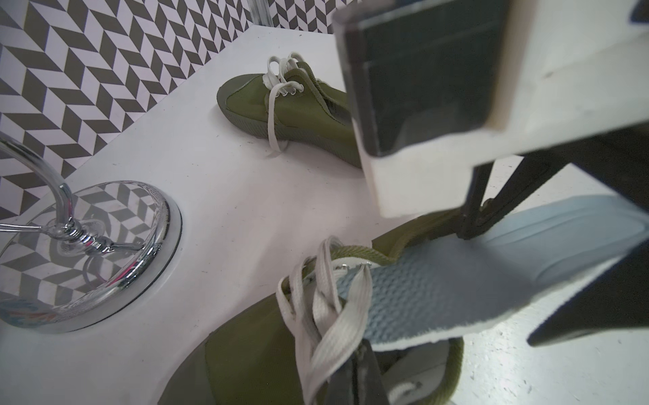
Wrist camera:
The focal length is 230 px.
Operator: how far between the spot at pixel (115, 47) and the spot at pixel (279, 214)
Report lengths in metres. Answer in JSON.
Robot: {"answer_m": 0.345}
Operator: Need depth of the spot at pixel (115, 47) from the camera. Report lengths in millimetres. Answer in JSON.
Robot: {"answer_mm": 322}
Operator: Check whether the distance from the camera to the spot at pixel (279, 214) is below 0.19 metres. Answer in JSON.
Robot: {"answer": false}
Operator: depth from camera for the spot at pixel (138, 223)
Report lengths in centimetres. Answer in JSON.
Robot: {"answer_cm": 21.9}
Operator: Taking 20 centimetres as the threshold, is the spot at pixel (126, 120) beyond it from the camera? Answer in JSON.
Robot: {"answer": true}
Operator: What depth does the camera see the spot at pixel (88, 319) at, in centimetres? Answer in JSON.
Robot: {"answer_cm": 19.1}
